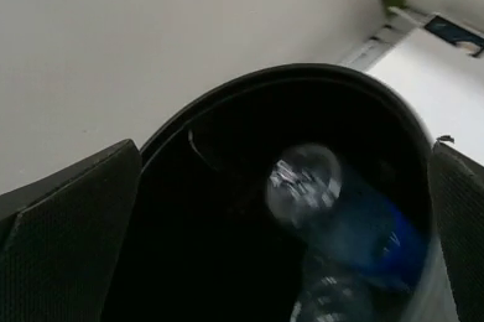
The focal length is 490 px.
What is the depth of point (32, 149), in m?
0.583
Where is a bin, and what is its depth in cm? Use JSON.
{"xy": [204, 290], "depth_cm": 38.7}
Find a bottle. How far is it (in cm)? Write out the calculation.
Pixel: (317, 195)
Opposite edges: (321, 252), (374, 189)
Apparent size = √((374 - 321)² + (252 - 189)²) = 82 px
Actual size ≈ 6.7 cm
Depth = focal length · actual size / apparent size = 490 · 6.7 / 82 = 40.0 cm
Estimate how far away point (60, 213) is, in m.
0.103
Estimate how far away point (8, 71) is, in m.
0.523
